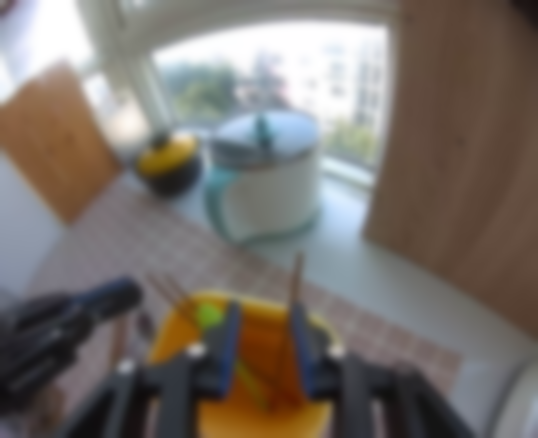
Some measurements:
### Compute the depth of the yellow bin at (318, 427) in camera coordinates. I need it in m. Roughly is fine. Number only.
0.10

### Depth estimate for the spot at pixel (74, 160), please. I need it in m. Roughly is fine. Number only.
0.47

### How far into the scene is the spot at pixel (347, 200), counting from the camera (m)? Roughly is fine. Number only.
0.42

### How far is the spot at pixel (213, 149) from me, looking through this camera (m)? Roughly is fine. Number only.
0.31

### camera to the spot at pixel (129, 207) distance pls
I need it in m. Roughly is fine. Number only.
0.49

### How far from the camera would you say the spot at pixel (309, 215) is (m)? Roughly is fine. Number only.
0.36

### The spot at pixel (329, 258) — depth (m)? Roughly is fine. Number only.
0.35

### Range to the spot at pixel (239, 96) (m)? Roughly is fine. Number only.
0.50

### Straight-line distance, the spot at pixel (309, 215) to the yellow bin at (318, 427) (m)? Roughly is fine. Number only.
0.30

